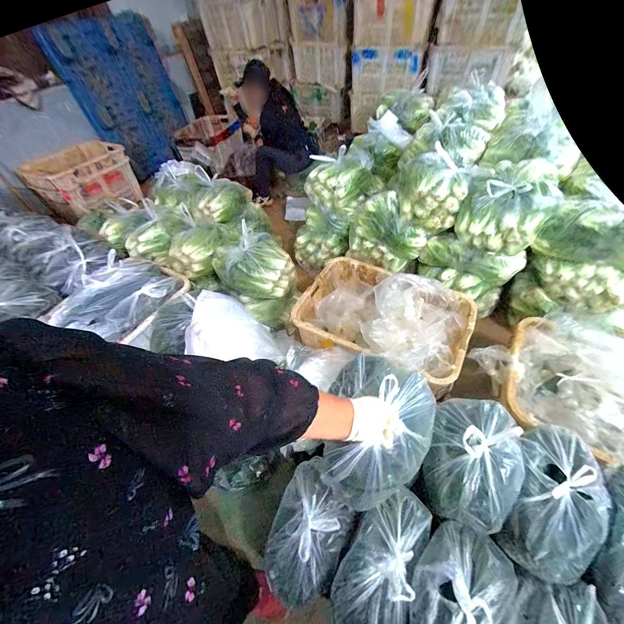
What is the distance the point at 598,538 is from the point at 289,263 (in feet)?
4.157

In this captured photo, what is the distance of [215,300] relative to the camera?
1219mm

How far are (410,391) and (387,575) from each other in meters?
0.408

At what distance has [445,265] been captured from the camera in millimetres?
1432

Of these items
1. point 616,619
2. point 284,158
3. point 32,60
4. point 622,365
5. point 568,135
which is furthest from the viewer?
point 284,158

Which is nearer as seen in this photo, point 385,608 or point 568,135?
point 385,608

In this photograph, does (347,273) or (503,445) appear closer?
(503,445)

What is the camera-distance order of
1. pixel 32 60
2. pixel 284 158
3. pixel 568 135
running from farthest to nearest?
pixel 284 158 → pixel 32 60 → pixel 568 135

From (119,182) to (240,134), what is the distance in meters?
1.099

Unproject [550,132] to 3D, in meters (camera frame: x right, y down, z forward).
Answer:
(1.108, -0.838, 1.304)

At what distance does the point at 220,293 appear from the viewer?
1.268m

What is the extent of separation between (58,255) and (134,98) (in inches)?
48.56

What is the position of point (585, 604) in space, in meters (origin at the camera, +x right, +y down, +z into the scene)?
(0.578, 0.618, 0.592)

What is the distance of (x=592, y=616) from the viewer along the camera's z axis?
0.581m

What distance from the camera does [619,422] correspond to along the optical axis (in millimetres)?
844

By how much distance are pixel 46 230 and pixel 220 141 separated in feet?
5.210

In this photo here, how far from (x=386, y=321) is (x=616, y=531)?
77.2cm

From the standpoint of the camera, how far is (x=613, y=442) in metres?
0.833

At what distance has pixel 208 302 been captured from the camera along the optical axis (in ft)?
3.977

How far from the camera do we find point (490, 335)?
1.513 metres

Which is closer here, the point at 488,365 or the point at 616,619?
the point at 616,619

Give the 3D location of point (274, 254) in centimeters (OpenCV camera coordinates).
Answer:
(-17.9, -27.6, 133.3)

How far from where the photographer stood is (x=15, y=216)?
150.9cm
